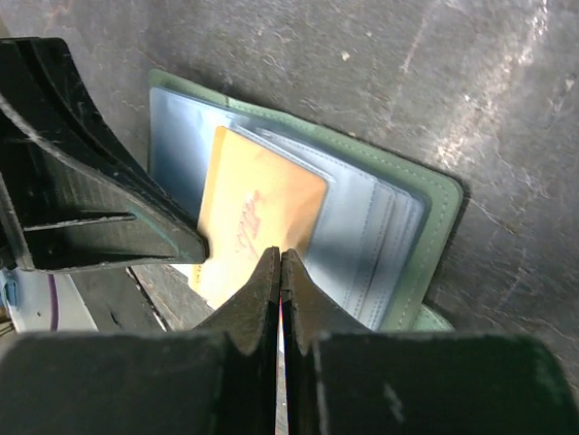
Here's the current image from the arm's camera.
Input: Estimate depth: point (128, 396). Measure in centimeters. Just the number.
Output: 3.1
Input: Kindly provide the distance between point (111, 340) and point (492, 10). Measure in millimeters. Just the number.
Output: 113
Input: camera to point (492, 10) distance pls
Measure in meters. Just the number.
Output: 0.101
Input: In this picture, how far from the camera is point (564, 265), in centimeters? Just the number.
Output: 10.2
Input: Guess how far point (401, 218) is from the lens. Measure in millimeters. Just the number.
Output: 124
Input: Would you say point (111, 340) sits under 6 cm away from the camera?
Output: Yes
